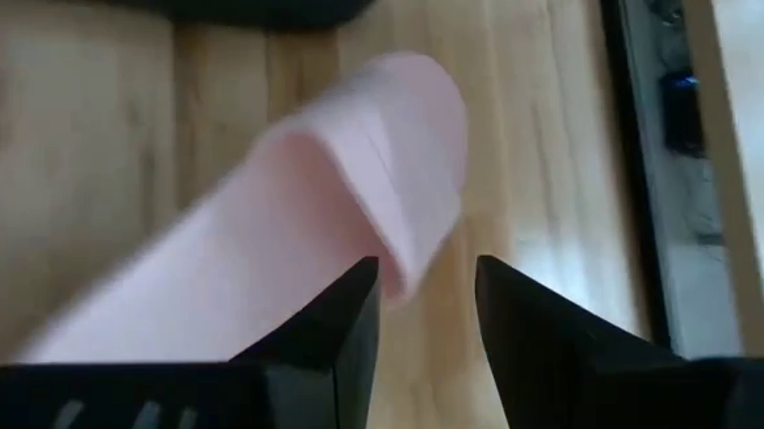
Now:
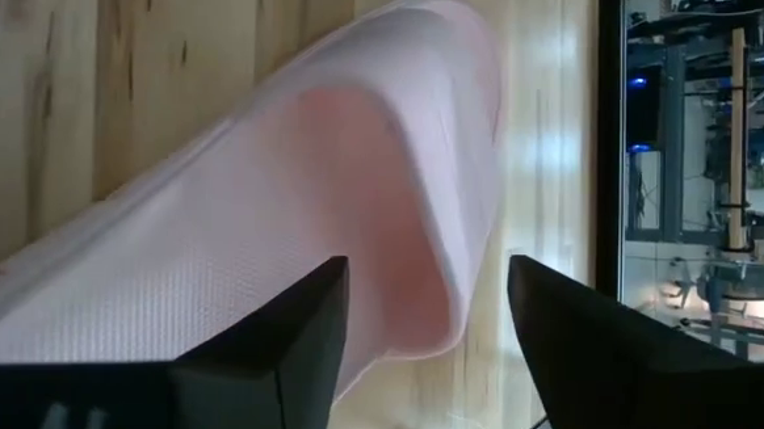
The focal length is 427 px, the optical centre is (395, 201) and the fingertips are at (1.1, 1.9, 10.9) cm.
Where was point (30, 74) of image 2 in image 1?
[141, 151]
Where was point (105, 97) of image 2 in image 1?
[180, 158]
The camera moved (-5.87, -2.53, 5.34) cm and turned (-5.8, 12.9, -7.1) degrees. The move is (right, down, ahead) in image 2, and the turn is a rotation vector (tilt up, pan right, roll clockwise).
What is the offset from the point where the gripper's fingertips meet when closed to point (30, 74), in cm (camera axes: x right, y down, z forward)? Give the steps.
In image 1: (141, 151)
Lens distortion: small
With the camera's turn undone = (141, 151) rotated by (5.8, -12.9, 7.1) degrees = (-7, 48)
Shift in x = -7 - 30 = -37 px
Pixels from centre = -7 - 395 = -402 px
Depth = (focal length * move right - pixels from centre * move ahead) / shift = (427 * (-5.87) - (-402) * 5.34) / (-37) = (-2506.49 - (-2146.68)) / (-37) = -359.81 / (-37) = 9.7 cm
Right of the camera = (x - centre x) * depth / focal length = (30 - 395) * 9.7 / 427 = -8.3 cm
Down from the camera = (y - centre y) * depth / focal length = (74 - 201) * 9.7 / 427 = -2.9 cm
Offset = (right, down, depth) - fingertips = (-8.3, -2.9, 9.7) - (1.1, 1.9, 10.9) = (-9.4, -4.8, -1.2) cm
Between the fingers? no
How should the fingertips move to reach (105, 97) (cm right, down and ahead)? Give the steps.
In image 1: (180, 158)
Lens distortion: small
With the camera's turn undone = (180, 158) rotated by (5.8, -12.9, 7.1) degrees = (47, 65)
Shift in x = 47 - 105 = -58 px
Pixels from centre = 47 - 395 = -348 px
Depth = (focal length * move right - pixels from centre * move ahead) / shift = (427 * (-5.87) - (-348) * 5.34) / (-58) = (-2506.49 - (-1858.32)) / (-58) = -648.17 / (-58) = 11.2 cm
Right of the camera = (x - centre x) * depth / focal length = (105 - 395) * 11.2 / 427 = -7.6 cm
Down from the camera = (y - centre y) * depth / focal length = (97 - 201) * 11.2 / 427 = -2.7 cm
Offset = (right, down, depth) - fingertips = (-7.6, -2.7, 11.2) - (1.1, 1.9, 10.9) = (-8.7, -4.6, 0.3) cm
Between the fingers? no
